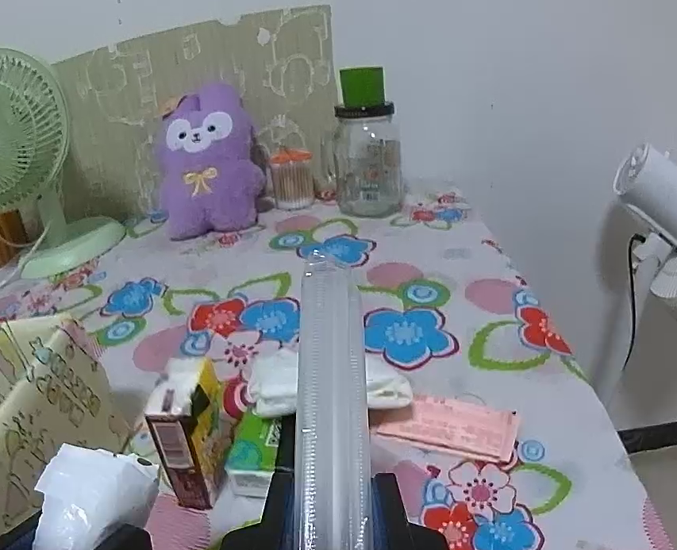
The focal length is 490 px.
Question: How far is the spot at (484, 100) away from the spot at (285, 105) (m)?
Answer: 0.291 metres

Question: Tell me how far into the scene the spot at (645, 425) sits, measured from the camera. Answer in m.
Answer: 1.018 metres

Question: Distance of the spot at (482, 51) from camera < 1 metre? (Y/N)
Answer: Y

